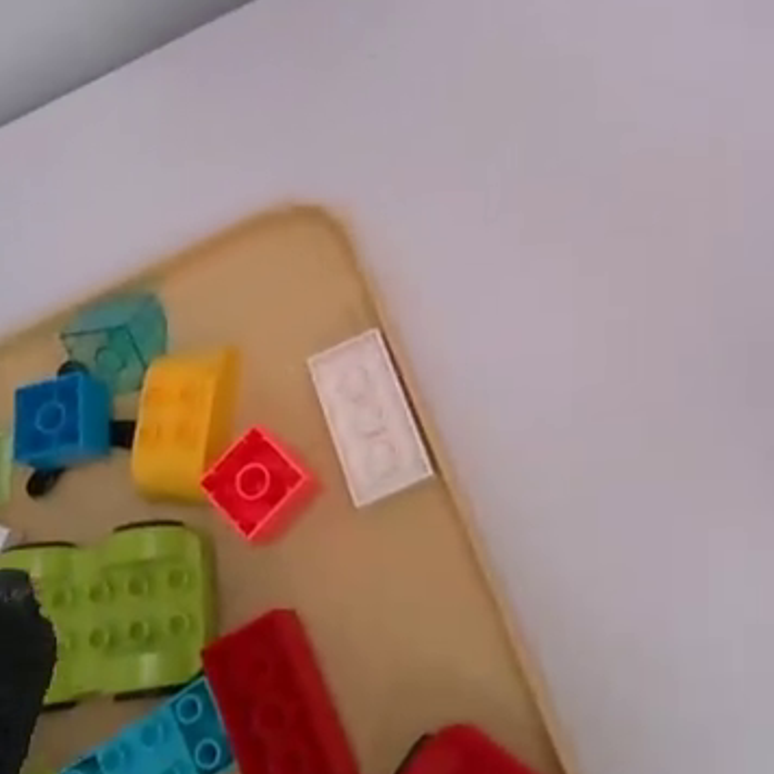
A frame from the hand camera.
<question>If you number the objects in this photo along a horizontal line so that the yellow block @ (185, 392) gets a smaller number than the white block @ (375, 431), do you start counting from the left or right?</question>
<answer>left</answer>
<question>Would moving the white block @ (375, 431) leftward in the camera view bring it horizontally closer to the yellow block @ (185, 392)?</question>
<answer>yes</answer>
